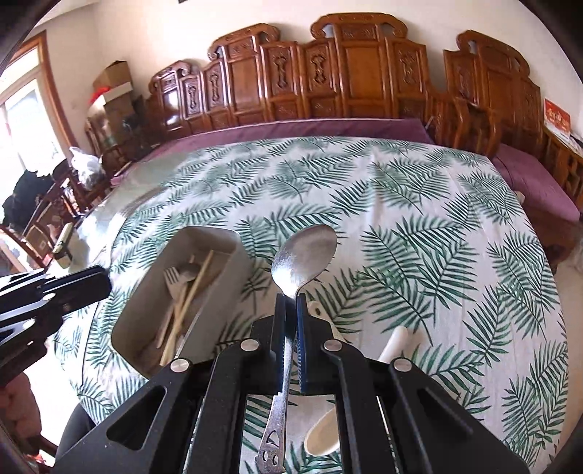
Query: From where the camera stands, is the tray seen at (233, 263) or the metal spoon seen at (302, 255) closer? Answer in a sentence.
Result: In this photo, of the tray seen at (233, 263) and the metal spoon seen at (302, 255), the one closer to the camera is the metal spoon.
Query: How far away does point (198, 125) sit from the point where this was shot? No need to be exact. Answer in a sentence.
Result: The estimated depth of point (198, 125) from the camera is 1369 mm.
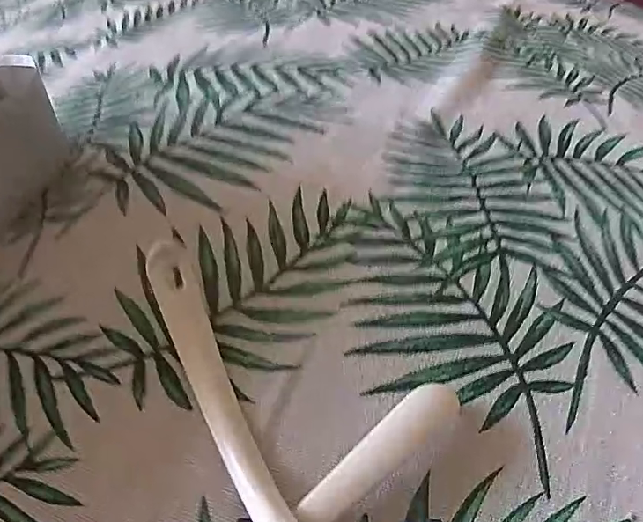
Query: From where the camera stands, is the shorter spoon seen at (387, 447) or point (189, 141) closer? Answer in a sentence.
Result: In this photo, of the shorter spoon seen at (387, 447) and point (189, 141), the one closer to the camera is the shorter spoon seen at (387, 447).
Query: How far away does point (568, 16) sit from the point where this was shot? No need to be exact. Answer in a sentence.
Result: The estimated depth of point (568, 16) from the camera is 391 mm.
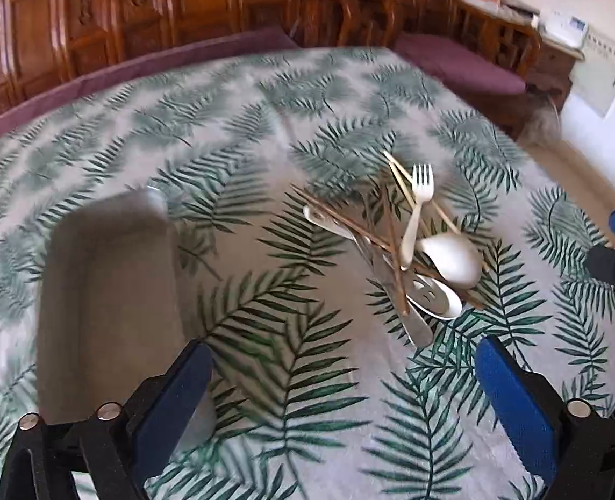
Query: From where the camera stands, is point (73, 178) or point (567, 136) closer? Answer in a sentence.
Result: In this photo, of point (73, 178) and point (567, 136), the one closer to the camera is point (73, 178).
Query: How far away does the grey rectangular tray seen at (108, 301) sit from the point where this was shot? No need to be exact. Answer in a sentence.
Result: The estimated depth of the grey rectangular tray seen at (108, 301) from the camera is 252 mm.
